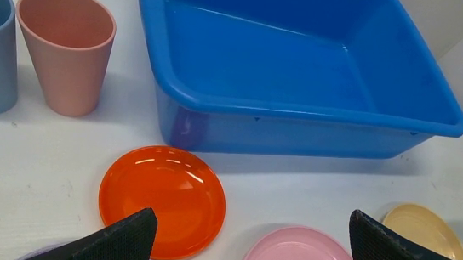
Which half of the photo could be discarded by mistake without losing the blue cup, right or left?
right
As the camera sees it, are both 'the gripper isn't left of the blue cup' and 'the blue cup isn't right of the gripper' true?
yes
